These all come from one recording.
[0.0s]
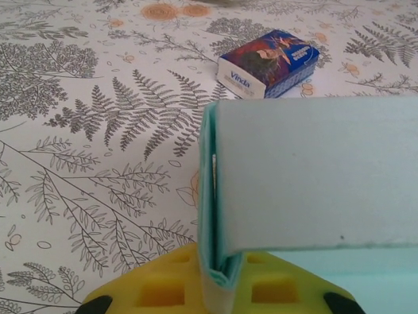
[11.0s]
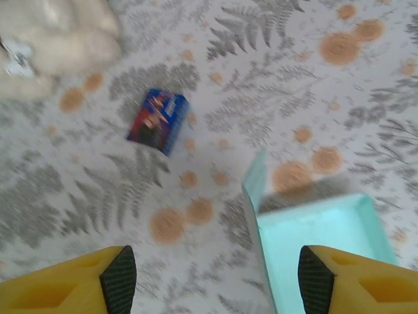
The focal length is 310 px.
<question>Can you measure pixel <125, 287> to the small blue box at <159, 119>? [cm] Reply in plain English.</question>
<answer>The vector from pixel <125, 287> to the small blue box at <159, 119> has a length of 28.9 cm.</answer>
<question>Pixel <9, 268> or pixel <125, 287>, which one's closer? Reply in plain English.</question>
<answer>Measured from the camera, the closer of pixel <125, 287> and pixel <9, 268> is pixel <125, 287>.</answer>
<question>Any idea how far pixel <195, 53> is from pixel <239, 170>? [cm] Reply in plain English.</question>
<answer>From pixel <195, 53> to pixel <239, 170> it is 17.7 cm.</answer>
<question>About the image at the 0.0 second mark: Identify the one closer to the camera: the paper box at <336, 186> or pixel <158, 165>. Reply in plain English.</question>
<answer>When the paper box at <336, 186> and pixel <158, 165> are compared by distance to the camera, the closer is the paper box at <336, 186>.</answer>
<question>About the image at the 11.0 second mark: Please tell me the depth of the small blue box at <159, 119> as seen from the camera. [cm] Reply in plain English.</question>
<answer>Seen from the camera, the small blue box at <159, 119> lies at a depth of 36.2 cm.</answer>
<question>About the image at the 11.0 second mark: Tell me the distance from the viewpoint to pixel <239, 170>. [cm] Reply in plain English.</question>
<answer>The estimated depth of pixel <239, 170> from the camera is 35.0 cm.</answer>
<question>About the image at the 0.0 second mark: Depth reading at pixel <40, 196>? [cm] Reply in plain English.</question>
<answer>In camera coordinates, pixel <40, 196> has a depth of 19.0 cm.</answer>
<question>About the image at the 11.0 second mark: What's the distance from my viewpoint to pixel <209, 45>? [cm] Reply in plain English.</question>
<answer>Along the camera's viewing axis, pixel <209, 45> is 41.5 cm out.</answer>
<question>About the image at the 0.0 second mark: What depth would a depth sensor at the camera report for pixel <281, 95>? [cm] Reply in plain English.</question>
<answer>The distance from the camera to pixel <281, 95> is 26.2 cm.</answer>
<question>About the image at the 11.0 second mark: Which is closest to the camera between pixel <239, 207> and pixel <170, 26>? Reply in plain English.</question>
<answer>Between pixel <239, 207> and pixel <170, 26>, the lens is nearest to pixel <239, 207>.</answer>
